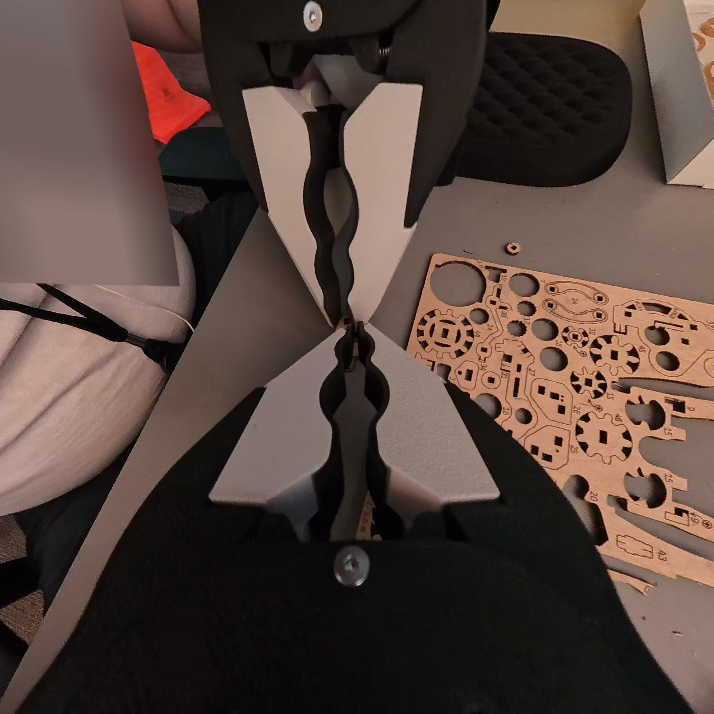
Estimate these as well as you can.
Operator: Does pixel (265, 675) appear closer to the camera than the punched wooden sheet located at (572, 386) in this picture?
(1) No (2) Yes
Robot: 2
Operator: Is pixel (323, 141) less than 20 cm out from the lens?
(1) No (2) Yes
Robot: 2
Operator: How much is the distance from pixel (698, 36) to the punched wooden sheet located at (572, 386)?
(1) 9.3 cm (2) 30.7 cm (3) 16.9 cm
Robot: 2
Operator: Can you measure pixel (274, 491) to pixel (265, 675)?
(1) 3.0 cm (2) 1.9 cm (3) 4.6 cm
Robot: 1
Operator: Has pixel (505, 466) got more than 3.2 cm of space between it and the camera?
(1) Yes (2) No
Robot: 1
